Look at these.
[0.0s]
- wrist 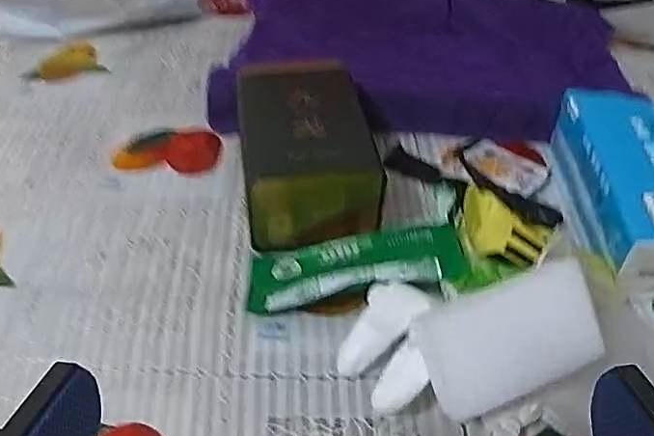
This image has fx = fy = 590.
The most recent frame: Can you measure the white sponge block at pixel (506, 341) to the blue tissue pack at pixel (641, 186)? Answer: approx. 16.3 cm
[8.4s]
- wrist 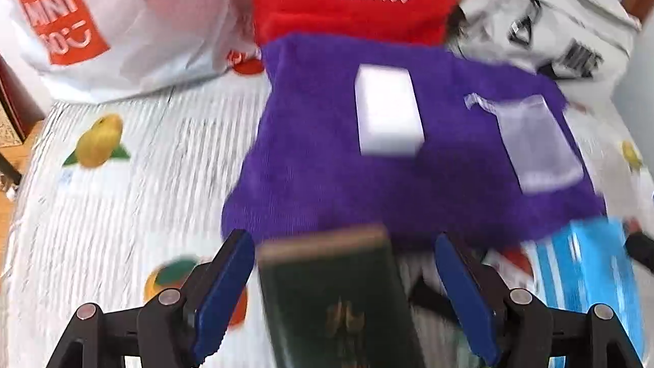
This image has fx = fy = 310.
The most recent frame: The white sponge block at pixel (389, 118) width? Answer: approx. 5.5 cm
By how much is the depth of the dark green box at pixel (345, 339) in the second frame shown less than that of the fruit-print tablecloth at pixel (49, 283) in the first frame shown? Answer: 19.1 cm
